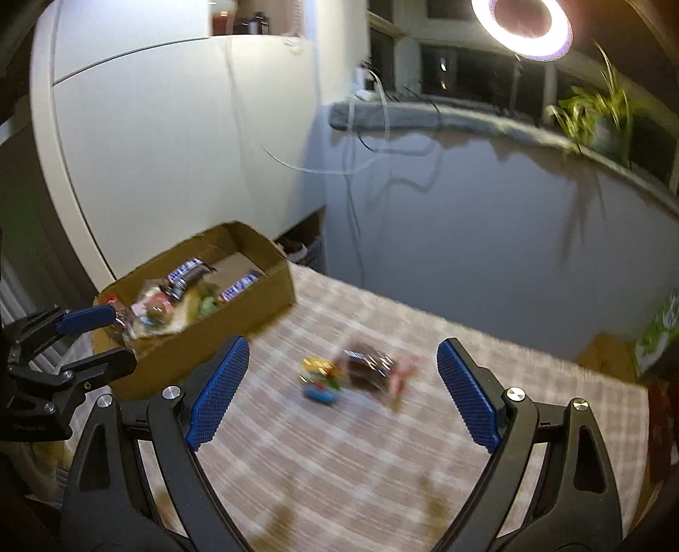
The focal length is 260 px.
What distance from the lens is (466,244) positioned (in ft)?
2.060

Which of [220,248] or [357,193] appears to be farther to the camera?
[357,193]

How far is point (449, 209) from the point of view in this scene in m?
0.606

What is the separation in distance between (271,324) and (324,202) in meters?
0.585

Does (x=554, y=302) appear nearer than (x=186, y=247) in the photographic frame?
No

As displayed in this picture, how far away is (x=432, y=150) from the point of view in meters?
0.547

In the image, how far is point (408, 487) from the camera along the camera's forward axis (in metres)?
0.152

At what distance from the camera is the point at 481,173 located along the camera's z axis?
0.507m

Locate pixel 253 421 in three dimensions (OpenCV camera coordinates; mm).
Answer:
(-81, 142, 203)

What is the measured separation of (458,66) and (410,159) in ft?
2.869

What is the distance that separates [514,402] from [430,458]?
0.532 feet

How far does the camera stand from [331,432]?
0.198 meters

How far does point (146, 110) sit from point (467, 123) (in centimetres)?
62.2

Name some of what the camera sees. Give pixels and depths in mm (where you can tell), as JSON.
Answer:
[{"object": "green package", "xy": [664, 335]}, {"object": "yellow-and-blue packet", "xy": [318, 377], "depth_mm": 223}, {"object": "dark wrapper", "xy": [370, 368], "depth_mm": 215}]

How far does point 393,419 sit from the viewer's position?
20.4 cm

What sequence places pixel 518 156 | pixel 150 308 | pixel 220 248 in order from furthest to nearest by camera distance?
pixel 518 156 → pixel 220 248 → pixel 150 308

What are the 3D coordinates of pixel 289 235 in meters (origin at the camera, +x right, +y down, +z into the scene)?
(-0.169, -0.110, 0.831)

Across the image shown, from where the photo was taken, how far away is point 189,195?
426mm
